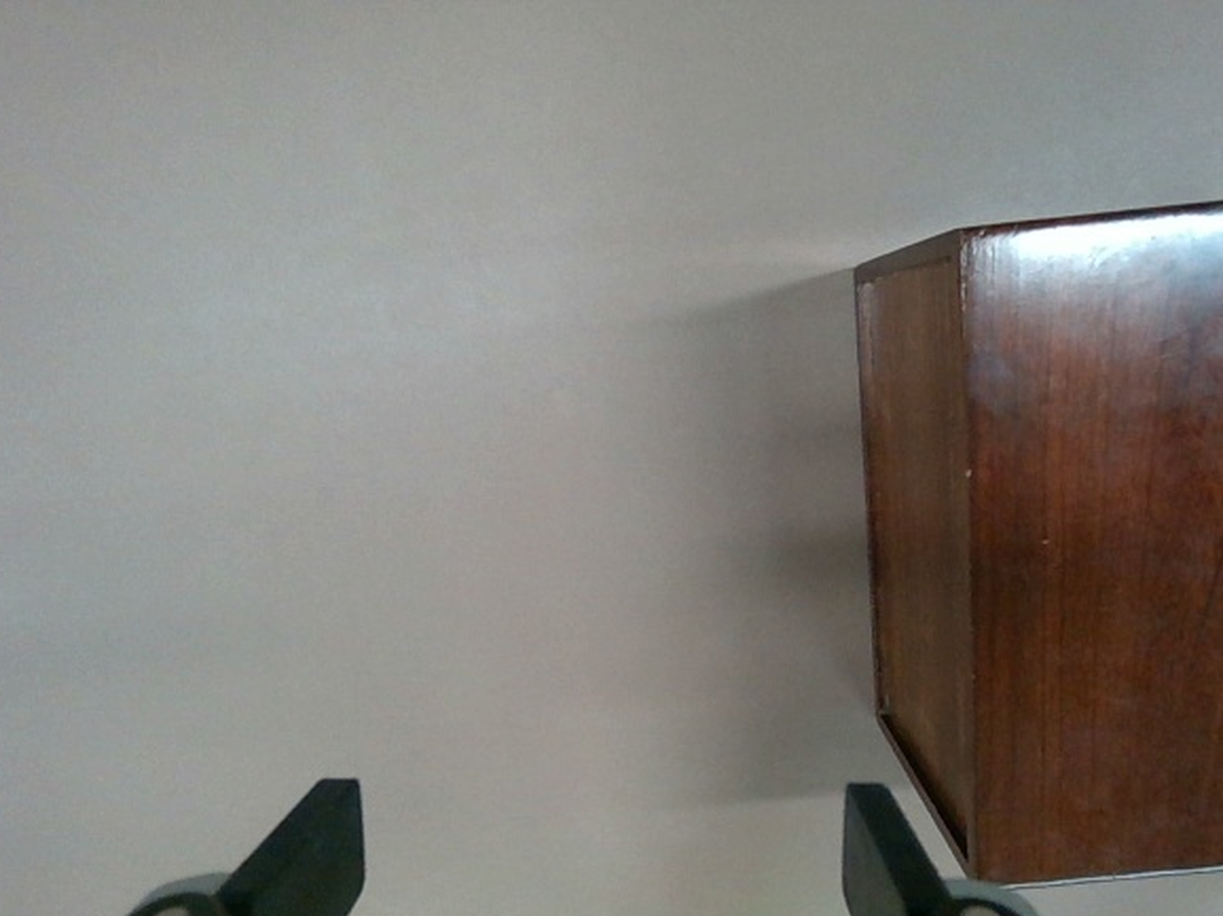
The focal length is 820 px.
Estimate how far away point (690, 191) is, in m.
0.571
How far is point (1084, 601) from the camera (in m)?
0.406
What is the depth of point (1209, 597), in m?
0.406
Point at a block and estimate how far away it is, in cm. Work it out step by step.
Position in the image: (1092, 390)
Edges: (1088, 217), (1122, 872)
Span in pixels = √((1122 − 1088)² + (872 − 217)²) = 656 px
True span ≈ 33.8 cm
Distance from the camera = focal length × true span / span in pixels = 820 × 33.8 / 656 = 42.2 cm
